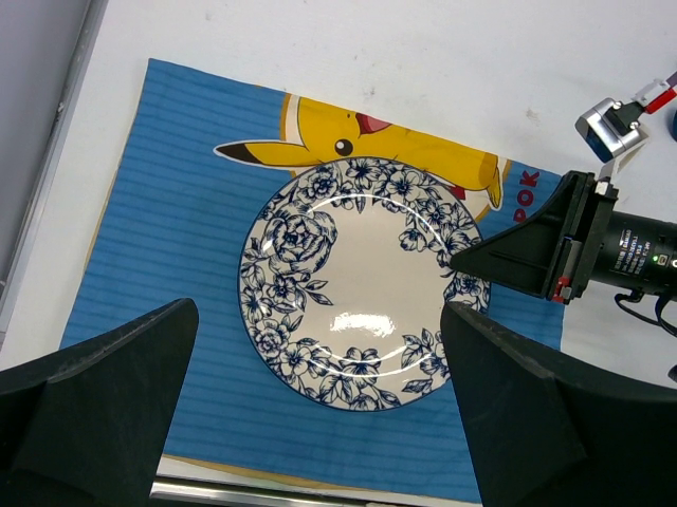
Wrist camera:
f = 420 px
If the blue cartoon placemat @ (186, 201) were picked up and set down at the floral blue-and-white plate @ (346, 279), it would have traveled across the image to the right.
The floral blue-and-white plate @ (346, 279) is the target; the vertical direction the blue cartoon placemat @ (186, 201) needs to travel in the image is down.
